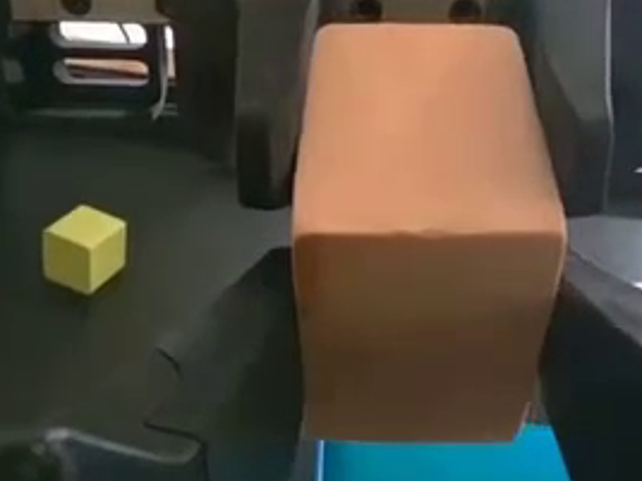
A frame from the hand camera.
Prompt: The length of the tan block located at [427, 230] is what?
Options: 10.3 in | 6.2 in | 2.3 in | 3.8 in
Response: 2.3 in

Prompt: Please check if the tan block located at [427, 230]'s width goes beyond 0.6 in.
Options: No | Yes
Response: Yes

